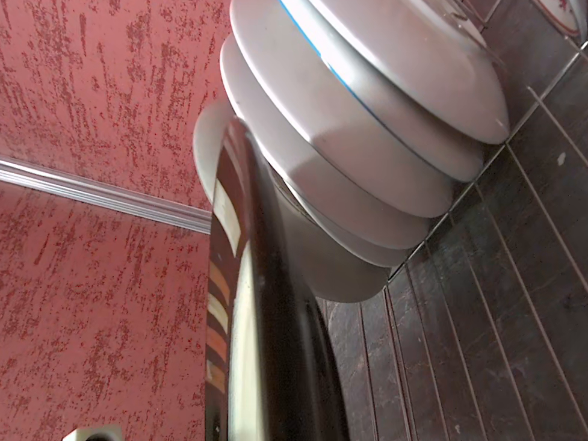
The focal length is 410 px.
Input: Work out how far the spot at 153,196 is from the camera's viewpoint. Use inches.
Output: Close to 35.3 inches.
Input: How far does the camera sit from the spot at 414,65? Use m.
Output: The camera is 0.192 metres from the spot at 414,65.
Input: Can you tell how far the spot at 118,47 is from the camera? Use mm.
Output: Looks like 598 millimetres.
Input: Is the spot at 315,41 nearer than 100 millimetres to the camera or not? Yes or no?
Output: No
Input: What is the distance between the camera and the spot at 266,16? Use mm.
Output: I'd say 251 millimetres.
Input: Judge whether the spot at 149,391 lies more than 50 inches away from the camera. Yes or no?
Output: No
